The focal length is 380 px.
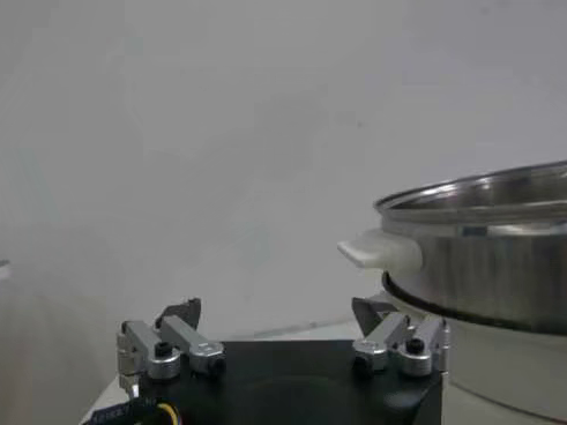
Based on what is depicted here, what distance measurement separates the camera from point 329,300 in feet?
2.150

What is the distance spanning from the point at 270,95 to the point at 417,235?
0.426 m

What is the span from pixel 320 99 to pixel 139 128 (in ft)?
1.002

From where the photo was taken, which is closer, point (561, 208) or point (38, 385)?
point (561, 208)

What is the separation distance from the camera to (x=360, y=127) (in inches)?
25.00

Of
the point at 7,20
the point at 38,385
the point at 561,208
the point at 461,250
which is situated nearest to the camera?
the point at 561,208

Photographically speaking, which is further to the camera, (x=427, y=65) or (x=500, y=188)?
(x=427, y=65)

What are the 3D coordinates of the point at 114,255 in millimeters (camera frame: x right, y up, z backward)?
(-295, -76, -643)

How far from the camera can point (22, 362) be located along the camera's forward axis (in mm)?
657

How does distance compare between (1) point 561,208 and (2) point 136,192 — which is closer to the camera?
(1) point 561,208

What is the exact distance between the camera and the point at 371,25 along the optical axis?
0.622 m

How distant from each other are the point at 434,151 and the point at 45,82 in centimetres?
65.9

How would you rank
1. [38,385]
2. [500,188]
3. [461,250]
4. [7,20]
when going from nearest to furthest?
[461,250]
[500,188]
[7,20]
[38,385]

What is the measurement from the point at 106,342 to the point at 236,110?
18.44 inches

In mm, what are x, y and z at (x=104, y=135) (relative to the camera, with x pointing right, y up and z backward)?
(-304, 130, -625)

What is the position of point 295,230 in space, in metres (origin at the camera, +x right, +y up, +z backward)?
(0.018, -0.030, -0.646)

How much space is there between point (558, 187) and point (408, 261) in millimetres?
265

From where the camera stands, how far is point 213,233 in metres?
0.643

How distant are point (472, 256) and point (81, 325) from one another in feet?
2.153

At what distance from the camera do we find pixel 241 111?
628mm

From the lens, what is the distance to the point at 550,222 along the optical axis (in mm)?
209

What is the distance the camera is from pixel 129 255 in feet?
2.111

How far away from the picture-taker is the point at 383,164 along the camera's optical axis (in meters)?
0.641
